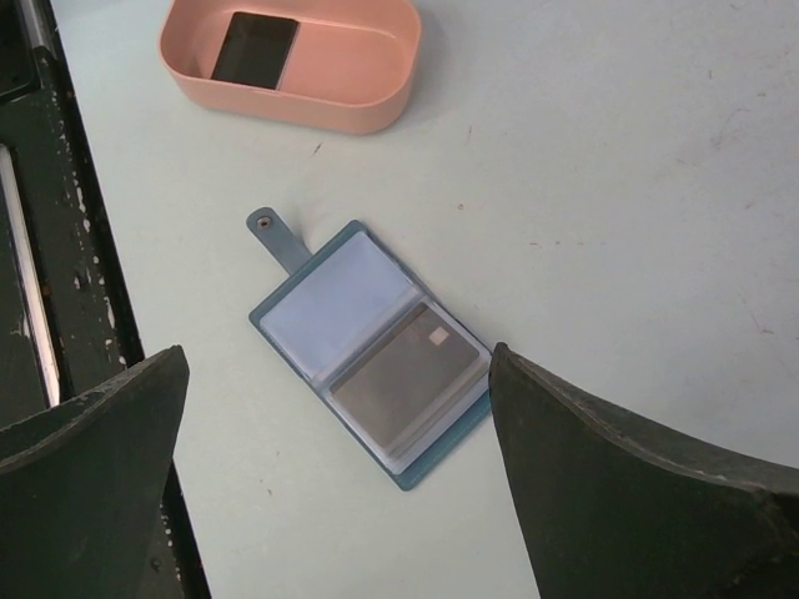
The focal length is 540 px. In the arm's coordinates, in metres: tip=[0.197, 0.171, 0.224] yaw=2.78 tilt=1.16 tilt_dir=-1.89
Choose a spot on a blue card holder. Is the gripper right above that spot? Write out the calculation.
Blue card holder: pixel (390, 361)
Spot straight below the gripper: (364, 410)
Error right in the picture ≈ 0.017 m
Error up in the picture ≈ 0.031 m
Picture right, in the arm's axes = (cos(yaw), sin(yaw)) = (cos(2.78), sin(2.78)) = (-0.935, 0.354)
Picture up, in the arm's axes = (-sin(yaw), cos(yaw)) = (-0.354, -0.935)
Move = error right * picture right + error up * picture up = 0.017 * (-0.935, 0.354) + 0.031 * (-0.354, -0.935) = (-0.027, -0.023) m
Target = tip + move = (0.197, 0.171) + (-0.027, -0.023) = (0.170, 0.148) m
Length of the move = sqrt((-0.027)^2 + (-0.023)^2) = 0.035 m
Lined up (within 0.02 m)? 0.035 >= 0.02, so no
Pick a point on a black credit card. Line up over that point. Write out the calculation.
Black credit card: pixel (257, 43)
Spot straight below the gripper: (364, 410)
Error right in the picture ≈ -0.083 m
Error up in the picture ≈ 0.288 m
Picture right, in the arm's axes = (cos(yaw), sin(yaw)) = (cos(2.78), sin(2.78)) = (-0.935, 0.354)
Picture up, in the arm's axes = (-sin(yaw), cos(yaw)) = (-0.354, -0.935)
Move = error right * picture right + error up * picture up = -0.083 * (-0.935, 0.354) + 0.288 * (-0.354, -0.935) = (-0.024, -0.299) m
Target = tip + move = (0.197, 0.171) + (-0.024, -0.299) = (0.173, -0.128) m
Length of the move = sqrt((-0.024)^2 + (-0.299)^2) = 0.300 m
Lined up before moving (within 0.02 m)? 0.300 >= 0.02, so no
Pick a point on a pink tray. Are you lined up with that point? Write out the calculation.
Pink tray: pixel (368, 28)
Spot straight below the gripper: (364, 410)
Error right in the picture ≈ 0.006 m
Error up in the picture ≈ 0.295 m
Picture right, in the arm's axes = (cos(yaw), sin(yaw)) = (cos(2.78), sin(2.78)) = (-0.935, 0.354)
Picture up, in the arm's axes = (-sin(yaw), cos(yaw)) = (-0.354, -0.935)
Move = error right * picture right + error up * picture up = 0.006 * (-0.935, 0.354) + 0.295 * (-0.354, -0.935) = (-0.110, -0.274) m
Target = tip + move = (0.197, 0.171) + (-0.110, -0.274) = (0.087, -0.103) m
Length of the move = sqrt((-0.110)^2 + (-0.274)^2) = 0.295 m
Lined up (within 0.02 m)? 0.295 >= 0.02, so no
